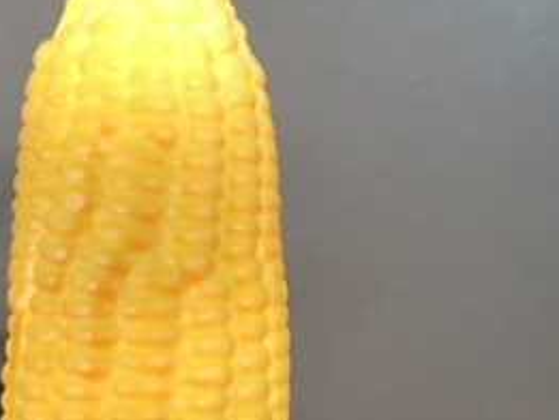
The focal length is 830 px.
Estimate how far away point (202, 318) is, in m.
0.119
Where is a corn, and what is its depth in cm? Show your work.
Location: (148, 301)
Edge pixels: (9, 272), (283, 272)
Apparent size = 283 - 9 = 274 px
Real size ≈ 4.1 cm
Depth = focal length * real size / apparent size = 830 * 4.1 / 274 = 12.4 cm
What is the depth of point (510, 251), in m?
0.377
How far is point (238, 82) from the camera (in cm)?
12.7
